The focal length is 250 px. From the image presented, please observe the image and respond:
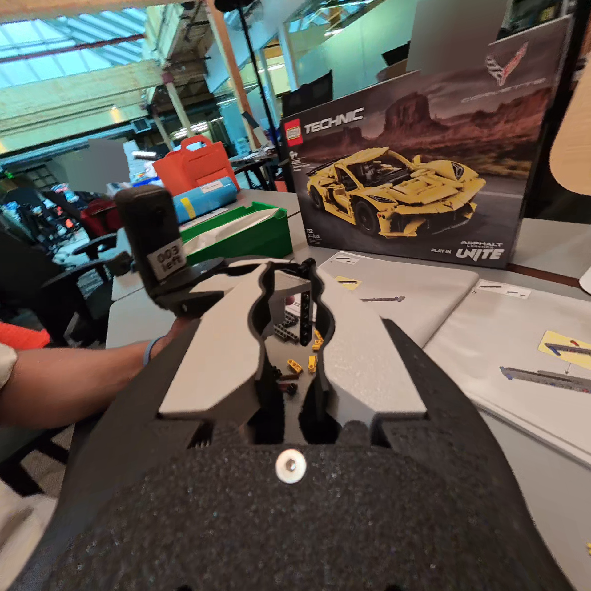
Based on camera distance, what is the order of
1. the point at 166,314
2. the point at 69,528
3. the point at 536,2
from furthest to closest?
the point at 536,2 > the point at 166,314 > the point at 69,528

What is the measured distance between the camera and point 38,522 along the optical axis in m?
0.261

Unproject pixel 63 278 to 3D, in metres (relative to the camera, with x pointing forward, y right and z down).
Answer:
(0.951, -0.889, -0.067)

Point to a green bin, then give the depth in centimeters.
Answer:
(249, 236), 52.5 centimeters

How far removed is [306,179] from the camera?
505mm

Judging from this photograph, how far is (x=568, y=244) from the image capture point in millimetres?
369

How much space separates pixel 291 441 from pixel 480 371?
0.669 ft

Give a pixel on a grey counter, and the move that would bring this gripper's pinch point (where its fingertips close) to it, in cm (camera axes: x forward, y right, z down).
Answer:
(543, 243), offset (23.5, 38.9, -6.6)

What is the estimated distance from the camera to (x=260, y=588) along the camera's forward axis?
1.43 inches

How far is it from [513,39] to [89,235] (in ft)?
10.664

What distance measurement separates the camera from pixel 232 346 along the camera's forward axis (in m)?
0.082

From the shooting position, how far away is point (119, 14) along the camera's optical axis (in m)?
4.503

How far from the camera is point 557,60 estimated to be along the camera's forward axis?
9.35 inches

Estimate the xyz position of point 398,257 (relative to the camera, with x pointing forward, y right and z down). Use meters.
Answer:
(0.464, 0.193, -0.071)

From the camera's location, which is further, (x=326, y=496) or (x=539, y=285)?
(x=539, y=285)

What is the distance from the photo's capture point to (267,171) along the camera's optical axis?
3.744 m

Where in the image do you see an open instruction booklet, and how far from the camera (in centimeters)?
(479, 335), 28.2 centimeters

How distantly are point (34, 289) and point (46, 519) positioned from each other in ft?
3.689

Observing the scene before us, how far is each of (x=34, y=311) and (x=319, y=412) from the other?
1.318 metres

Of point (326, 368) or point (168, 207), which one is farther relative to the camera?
point (168, 207)
